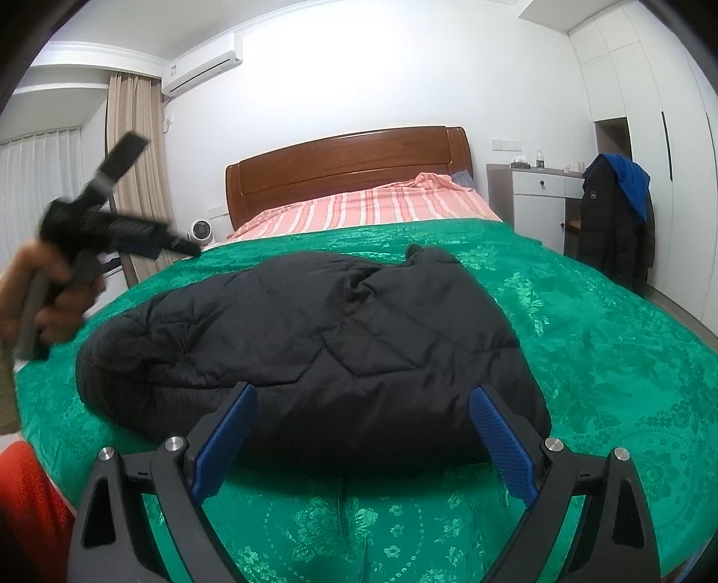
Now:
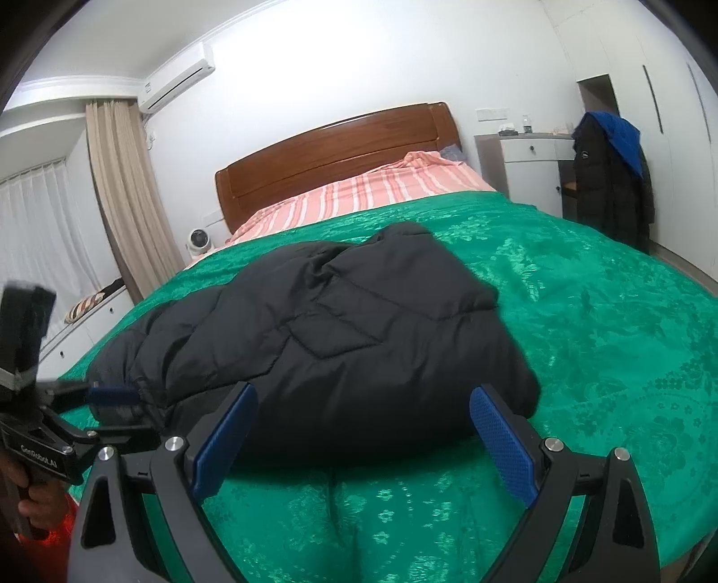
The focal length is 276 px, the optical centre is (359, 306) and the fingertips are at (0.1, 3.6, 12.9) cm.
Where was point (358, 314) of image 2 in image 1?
[396, 336]
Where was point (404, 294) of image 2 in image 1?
[440, 322]
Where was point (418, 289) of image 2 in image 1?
[451, 318]
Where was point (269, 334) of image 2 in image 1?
[300, 342]
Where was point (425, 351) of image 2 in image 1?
[460, 381]
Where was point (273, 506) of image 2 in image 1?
[279, 516]
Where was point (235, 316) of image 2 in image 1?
[257, 319]
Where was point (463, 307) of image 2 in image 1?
[495, 343]
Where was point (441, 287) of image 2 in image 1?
[474, 319]
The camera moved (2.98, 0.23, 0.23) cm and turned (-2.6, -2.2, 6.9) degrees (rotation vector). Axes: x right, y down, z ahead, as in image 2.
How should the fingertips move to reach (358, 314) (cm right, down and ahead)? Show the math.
In image 1: (396, 336)
Lens distortion: small
With the camera's turn undone = (396, 336) rotated by (2.6, 2.2, -6.9) degrees = (409, 318)
Shift in x = 409 - 358 = 51 px
Pixels from centre = 409 - 359 = 50 px
Depth = (focal length · move right - pixels from centre · move ahead) / shift = (276 · 2.98 - 50 · 0.23) / 51 = (822.48 - 11.5) / 51 = 810.98 / 51 = 15.9 cm
Right of the camera = (x - centre x) · depth / focal length = (358 - 359) · 15.9 / 276 = -0.1 cm
Down from the camera = (y - centre y) · depth / focal length = (314 - 306) · 15.9 / 276 = 0.5 cm
Offset = (right, down, depth) - fingertips = (-0.1, 0.5, 15.9) - (0.1, 3.6, 12.9) = (-0.2, -3.1, 3.0) cm
Is that point where the fingertips would close? no
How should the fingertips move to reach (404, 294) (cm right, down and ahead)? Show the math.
In image 1: (440, 322)
Lens distortion: small
With the camera's turn undone = (440, 322) rotated by (2.6, 2.2, -6.9) degrees = (452, 299)
Shift in x = 452 - 404 = 48 px
Pixels from centre = 452 - 359 = 93 px
Depth = (focal length · move right - pixels from centre · move ahead) / shift = (276 · 2.98 - 93 · 0.23) / 48 = (822.48 - 21.39) / 48 = 801.09 / 48 = 16.7 cm
Right of the camera = (x - centre x) · depth / focal length = (404 - 359) · 16.7 / 276 = 2.7 cm
Down from the camera = (y - centre y) · depth / focal length = (294 - 306) · 16.7 / 276 = -0.7 cm
Offset = (right, down, depth) - fingertips = (2.7, -0.7, 16.7) - (0.1, 3.6, 12.9) = (2.6, -4.3, 3.8) cm
Is that point where the fingertips would close? no
